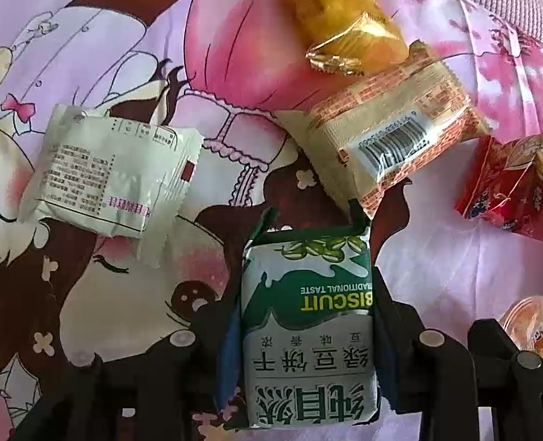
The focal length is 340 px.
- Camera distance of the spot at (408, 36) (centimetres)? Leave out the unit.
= 19.1
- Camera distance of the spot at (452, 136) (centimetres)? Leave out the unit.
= 14.6
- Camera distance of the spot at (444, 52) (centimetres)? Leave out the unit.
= 19.2
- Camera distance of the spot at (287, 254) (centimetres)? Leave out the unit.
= 10.0
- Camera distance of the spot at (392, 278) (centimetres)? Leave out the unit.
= 15.0
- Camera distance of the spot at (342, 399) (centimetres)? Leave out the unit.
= 8.9
